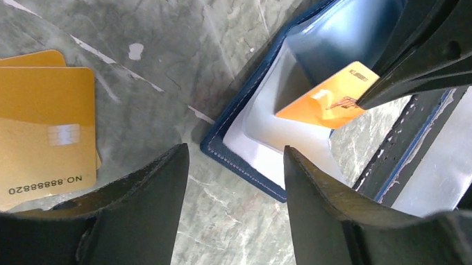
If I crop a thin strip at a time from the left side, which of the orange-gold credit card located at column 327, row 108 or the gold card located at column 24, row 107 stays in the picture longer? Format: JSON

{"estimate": "the orange-gold credit card"}

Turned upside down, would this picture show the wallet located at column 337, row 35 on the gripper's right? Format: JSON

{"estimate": "no"}

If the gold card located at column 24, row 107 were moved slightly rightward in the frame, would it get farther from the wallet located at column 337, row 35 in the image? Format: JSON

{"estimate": "no"}

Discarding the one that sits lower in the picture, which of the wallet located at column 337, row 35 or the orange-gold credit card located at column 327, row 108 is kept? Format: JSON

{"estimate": "the wallet"}

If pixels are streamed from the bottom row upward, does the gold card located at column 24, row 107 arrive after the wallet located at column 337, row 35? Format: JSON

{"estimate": "no"}

